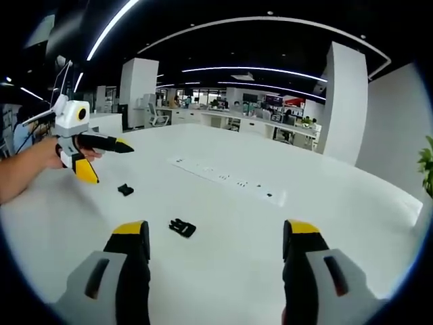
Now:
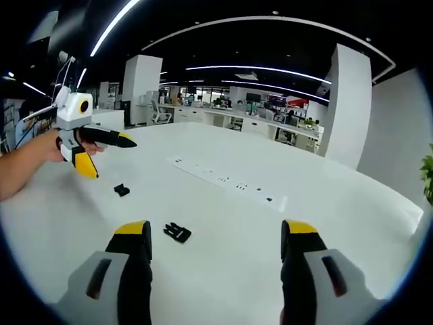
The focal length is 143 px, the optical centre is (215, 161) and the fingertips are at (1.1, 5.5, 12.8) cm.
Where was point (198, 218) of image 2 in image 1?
[200, 215]
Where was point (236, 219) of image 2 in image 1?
[238, 214]
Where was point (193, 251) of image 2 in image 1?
[196, 247]
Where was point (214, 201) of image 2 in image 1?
[216, 198]
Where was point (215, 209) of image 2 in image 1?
[217, 205]
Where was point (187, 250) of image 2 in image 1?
[190, 246]
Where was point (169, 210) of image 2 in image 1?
[172, 208]
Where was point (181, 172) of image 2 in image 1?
[182, 172]
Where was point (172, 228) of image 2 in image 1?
[177, 223]
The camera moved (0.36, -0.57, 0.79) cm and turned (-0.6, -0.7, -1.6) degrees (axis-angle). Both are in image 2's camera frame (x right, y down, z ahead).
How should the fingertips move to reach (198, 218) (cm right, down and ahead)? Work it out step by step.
Same point in image 1: (200, 215)
Lens distortion: small
Corrected for the turn = (200, 215) rotated by (0.6, 0.7, 1.6) degrees = (200, 213)
Shift in y = 213 - 218 = -5 px, too small to triangulate
Depth ≈ 18.3 cm
Right of the camera ≈ -2.3 cm
Down from the camera ≈ 7.7 cm
From the fingertips = (right, down, depth) - fingertips = (-2.3, 7.7, 18.3) - (1.1, 5.5, 12.8) = (-3.4, 2.2, 5.5) cm
Between the fingers? no
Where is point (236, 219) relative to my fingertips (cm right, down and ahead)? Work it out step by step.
Same point in image 1: (238, 214)
Lens distortion: small
Corrected for the turn = (238, 214) rotated by (0.6, 0.7, 1.6) degrees = (238, 213)
Shift in y = 213 - 219 = -6 px, too small to triangulate
Depth ≈ 19.0 cm
Right of the camera ≈ 2.9 cm
Down from the camera ≈ 8.2 cm
From the fingertips = (right, down, depth) - fingertips = (2.9, 8.2, 19.0) - (1.1, 5.5, 12.8) = (1.8, 2.7, 6.2) cm
Between the fingers? no
